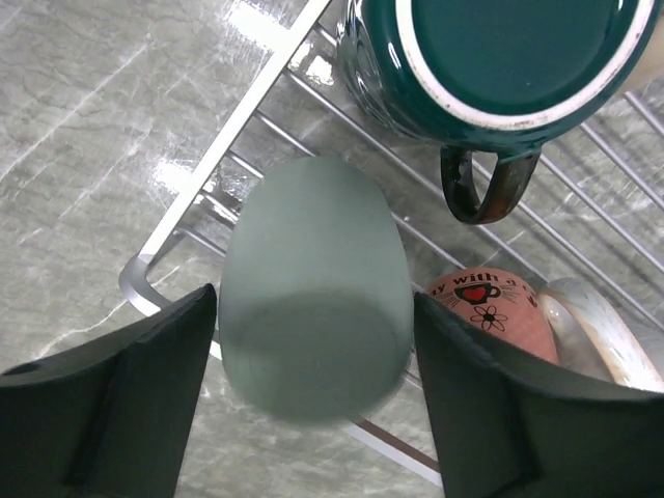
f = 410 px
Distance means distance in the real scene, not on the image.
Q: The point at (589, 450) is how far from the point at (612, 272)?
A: 27.5 centimetres
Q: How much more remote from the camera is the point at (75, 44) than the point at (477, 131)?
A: 10.2 centimetres
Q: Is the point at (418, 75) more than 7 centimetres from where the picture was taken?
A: Yes
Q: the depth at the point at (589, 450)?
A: 5.3 centimetres
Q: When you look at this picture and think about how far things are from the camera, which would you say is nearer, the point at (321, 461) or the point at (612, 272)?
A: The point at (612, 272)
